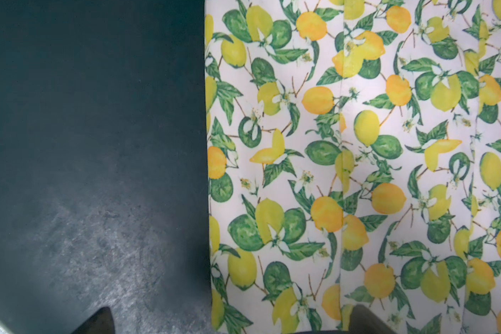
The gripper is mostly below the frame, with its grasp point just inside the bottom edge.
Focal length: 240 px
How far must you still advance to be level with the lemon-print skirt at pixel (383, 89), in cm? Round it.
13 cm in the pointing direction.
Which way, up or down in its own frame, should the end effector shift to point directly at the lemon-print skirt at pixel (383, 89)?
Go up.
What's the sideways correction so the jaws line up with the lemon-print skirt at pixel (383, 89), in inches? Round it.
5 in right, roughly.
